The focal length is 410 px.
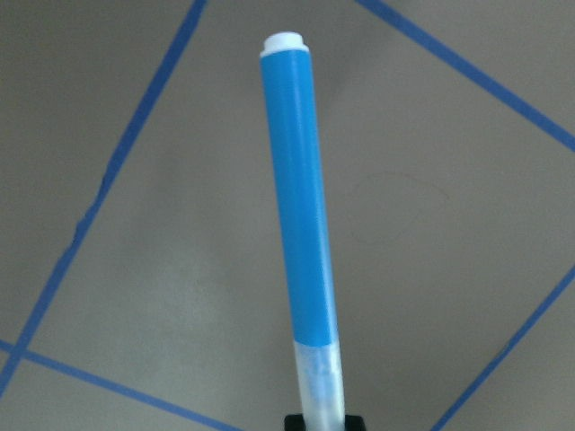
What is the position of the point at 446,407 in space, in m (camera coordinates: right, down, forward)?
(0.168, 0.206, 0.439)

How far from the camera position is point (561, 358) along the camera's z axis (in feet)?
1.416

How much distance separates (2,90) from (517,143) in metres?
0.400

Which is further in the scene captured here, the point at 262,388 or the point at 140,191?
the point at 262,388

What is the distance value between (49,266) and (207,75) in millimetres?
204

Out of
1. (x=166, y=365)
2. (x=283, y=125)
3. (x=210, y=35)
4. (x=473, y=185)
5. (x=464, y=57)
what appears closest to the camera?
(x=283, y=125)

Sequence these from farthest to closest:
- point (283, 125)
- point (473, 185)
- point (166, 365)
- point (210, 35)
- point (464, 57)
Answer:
point (166, 365) > point (473, 185) > point (464, 57) > point (210, 35) > point (283, 125)

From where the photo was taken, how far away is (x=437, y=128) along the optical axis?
33.5 cm

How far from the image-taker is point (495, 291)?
0.394m

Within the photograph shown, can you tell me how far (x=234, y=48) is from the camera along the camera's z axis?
30.0 centimetres

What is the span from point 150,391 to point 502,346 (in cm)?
35.1

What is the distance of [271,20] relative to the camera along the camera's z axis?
0.296 m

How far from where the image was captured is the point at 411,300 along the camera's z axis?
389 millimetres

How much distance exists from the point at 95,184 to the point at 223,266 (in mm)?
122

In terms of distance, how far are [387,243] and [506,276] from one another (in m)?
0.124

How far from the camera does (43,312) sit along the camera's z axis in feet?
1.173

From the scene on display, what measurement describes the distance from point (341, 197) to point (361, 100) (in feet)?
0.261

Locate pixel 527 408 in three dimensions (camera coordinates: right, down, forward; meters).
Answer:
(0.263, 0.213, 0.452)

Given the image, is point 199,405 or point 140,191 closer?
point 140,191

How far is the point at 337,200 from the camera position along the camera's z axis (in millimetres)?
348

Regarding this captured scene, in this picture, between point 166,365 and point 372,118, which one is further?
point 166,365

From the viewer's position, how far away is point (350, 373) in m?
0.412

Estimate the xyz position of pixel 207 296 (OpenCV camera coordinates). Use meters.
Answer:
(-0.071, 0.073, 0.367)
